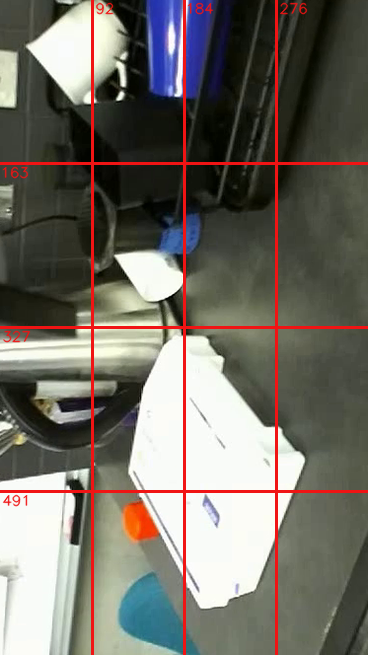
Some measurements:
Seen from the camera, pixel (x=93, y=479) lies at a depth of 1525 millimeters.
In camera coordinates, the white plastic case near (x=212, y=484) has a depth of 781 millimeters.
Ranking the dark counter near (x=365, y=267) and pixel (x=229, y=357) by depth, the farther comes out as pixel (x=229, y=357).
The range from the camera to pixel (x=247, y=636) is 825 millimeters.
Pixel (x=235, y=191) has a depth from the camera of 706 millimeters.
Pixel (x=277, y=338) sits 739 millimeters from the camera.
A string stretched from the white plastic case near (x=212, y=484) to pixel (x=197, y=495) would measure 38 millimeters.
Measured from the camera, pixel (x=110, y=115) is 735 millimeters away.
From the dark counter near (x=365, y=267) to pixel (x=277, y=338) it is 141 millimeters.
